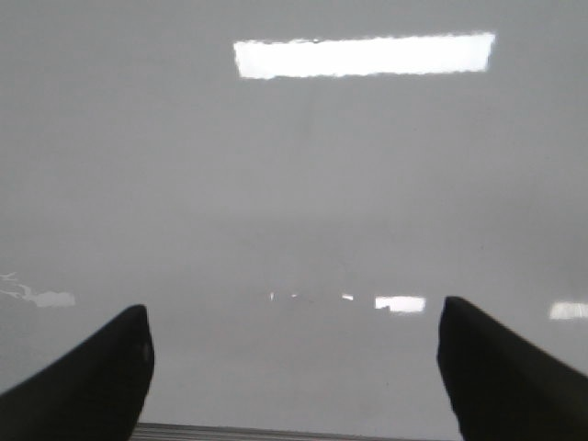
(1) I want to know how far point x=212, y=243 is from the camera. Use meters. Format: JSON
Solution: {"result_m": 0.325}
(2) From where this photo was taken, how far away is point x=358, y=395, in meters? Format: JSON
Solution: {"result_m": 0.307}
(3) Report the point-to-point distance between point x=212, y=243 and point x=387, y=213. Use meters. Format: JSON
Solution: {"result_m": 0.127}
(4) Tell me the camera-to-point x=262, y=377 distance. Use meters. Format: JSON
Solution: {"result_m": 0.313}
